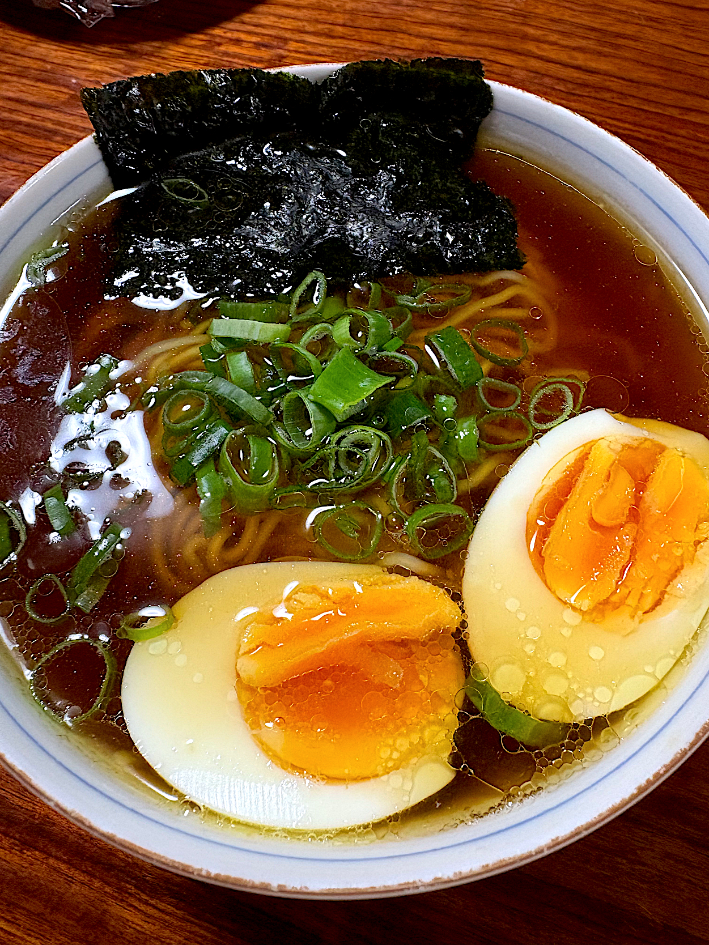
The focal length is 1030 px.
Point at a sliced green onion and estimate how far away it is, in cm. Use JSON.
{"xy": [213, 390], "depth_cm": 18.7}
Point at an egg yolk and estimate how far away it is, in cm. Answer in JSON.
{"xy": [353, 677], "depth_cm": 16.7}
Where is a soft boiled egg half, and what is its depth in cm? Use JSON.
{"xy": [301, 694], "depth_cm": 16.7}
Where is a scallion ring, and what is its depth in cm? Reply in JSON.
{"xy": [104, 682], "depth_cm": 17.5}
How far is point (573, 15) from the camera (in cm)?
22.5
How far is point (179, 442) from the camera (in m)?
0.19
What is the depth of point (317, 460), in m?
0.18
